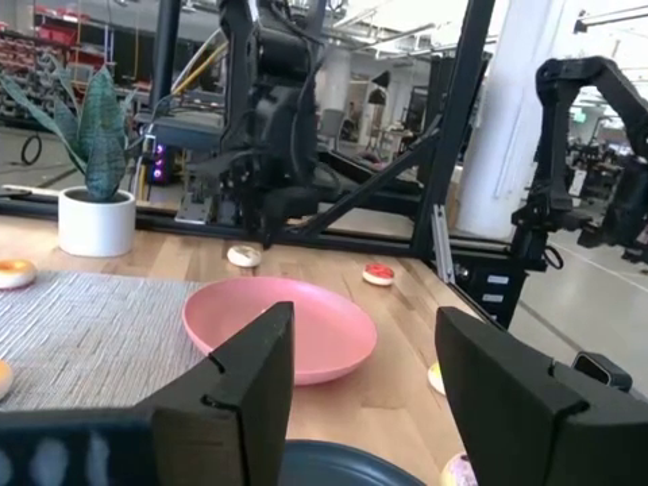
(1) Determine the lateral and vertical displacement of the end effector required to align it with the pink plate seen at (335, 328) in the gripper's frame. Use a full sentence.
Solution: In the end effector's frame, pointing the fingers straight at the pink plate seen at (335, 328) calls for a shift of 0.8 cm left and 17.4 cm down.
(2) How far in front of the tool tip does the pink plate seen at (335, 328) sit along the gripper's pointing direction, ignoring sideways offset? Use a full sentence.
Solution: In the pointing direction, the distance still to close between the jaws and the pink plate seen at (335, 328) is 29.5 cm.
